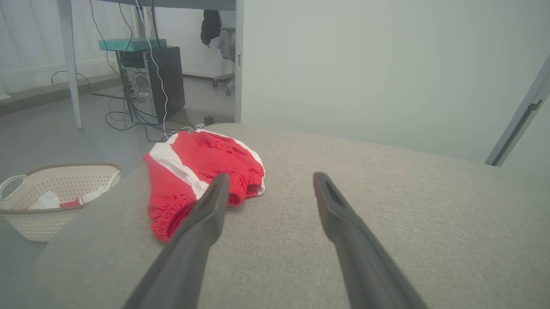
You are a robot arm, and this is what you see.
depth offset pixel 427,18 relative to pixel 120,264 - 15.3 inches
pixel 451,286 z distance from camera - 8.3 inches
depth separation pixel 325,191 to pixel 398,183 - 10.2 inches
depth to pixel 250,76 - 32.6 inches
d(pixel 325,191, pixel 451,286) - 9.2 inches
